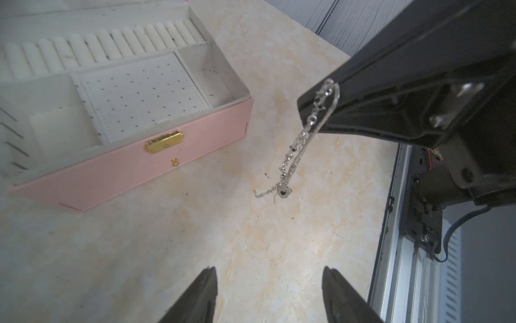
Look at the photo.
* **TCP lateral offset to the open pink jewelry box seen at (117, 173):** left by 0.147 m
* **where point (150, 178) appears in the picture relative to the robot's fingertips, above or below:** above
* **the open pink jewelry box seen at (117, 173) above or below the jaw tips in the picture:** above
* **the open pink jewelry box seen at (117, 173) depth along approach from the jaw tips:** 0.098 m
